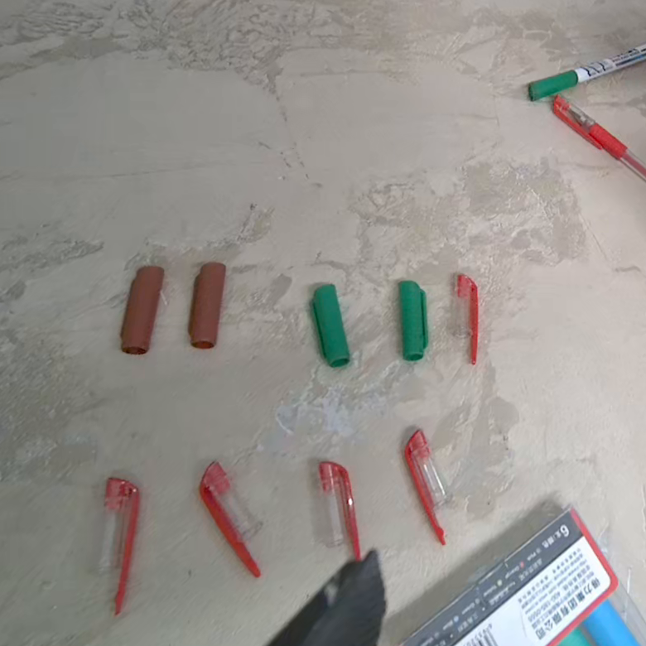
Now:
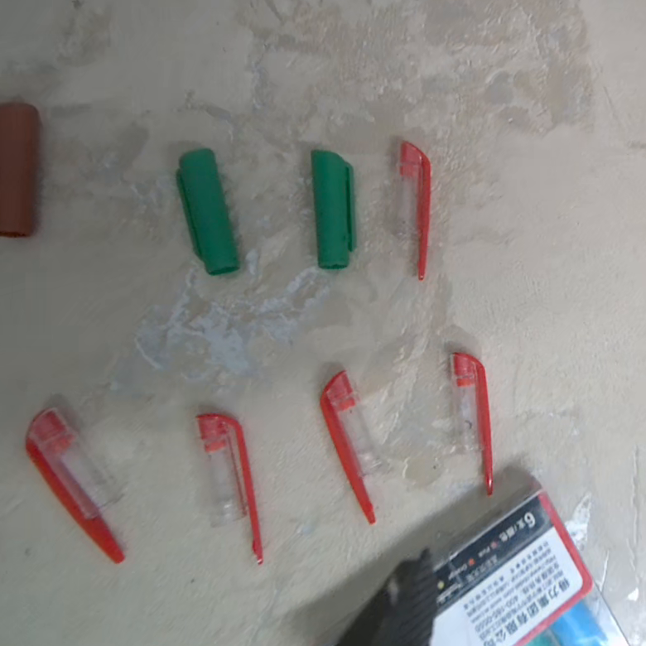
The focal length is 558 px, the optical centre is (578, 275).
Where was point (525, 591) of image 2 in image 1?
[565, 588]
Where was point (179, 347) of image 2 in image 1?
[305, 419]
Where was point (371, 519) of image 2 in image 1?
[442, 544]
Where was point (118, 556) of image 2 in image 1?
[255, 574]
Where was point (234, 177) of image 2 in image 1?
[346, 304]
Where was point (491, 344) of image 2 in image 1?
[525, 410]
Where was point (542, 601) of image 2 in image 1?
[580, 596]
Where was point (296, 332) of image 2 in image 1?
[386, 406]
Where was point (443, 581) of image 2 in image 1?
[501, 580]
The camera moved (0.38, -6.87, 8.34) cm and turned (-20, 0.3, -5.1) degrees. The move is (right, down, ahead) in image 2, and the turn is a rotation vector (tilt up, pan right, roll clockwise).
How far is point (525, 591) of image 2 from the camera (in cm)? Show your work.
In image 1: (565, 588)
Lens distortion: small, but non-square pixels can throw off triangulation
Depth: about 19.9 cm
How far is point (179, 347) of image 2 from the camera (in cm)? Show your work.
In image 1: (305, 419)
Lens distortion: small, but non-square pixels can throw off triangulation
Depth: about 20.1 cm
